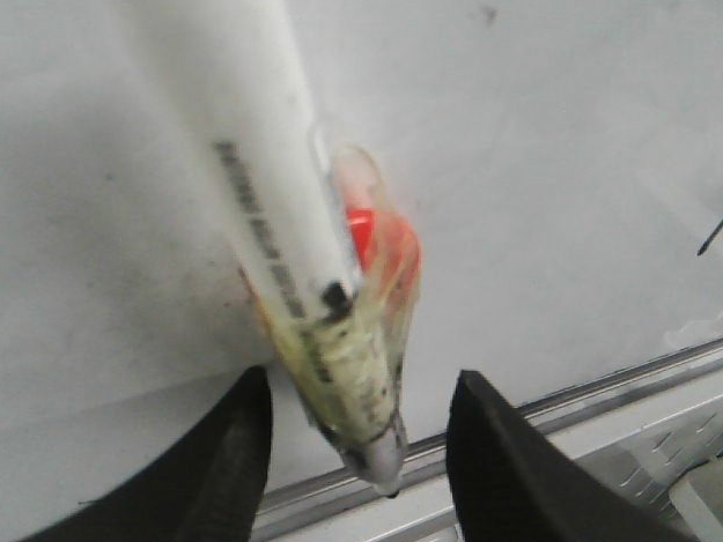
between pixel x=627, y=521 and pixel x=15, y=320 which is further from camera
Pixel x=15, y=320.
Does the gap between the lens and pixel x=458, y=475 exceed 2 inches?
Yes.
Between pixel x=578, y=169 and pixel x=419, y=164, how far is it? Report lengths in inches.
Approx. 1.6 inches.
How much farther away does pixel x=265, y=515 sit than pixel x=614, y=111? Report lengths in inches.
Approx. 2.1 inches.
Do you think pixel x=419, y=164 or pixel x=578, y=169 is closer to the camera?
Pixel x=419, y=164.
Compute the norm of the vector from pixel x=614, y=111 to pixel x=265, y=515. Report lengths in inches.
Approx. 5.5 inches.
